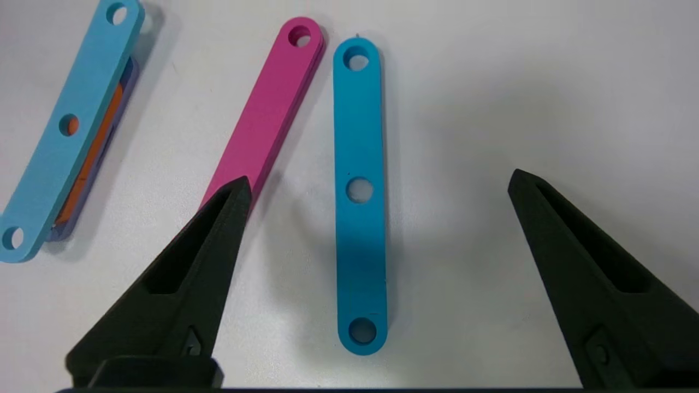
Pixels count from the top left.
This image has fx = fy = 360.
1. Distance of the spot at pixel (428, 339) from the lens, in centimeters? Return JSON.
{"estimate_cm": 12.8}
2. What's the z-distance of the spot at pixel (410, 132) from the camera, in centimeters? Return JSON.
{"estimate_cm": 13.7}
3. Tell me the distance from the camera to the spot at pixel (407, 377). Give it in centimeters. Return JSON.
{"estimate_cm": 12.8}
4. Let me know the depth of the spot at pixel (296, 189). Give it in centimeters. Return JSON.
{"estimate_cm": 14.1}
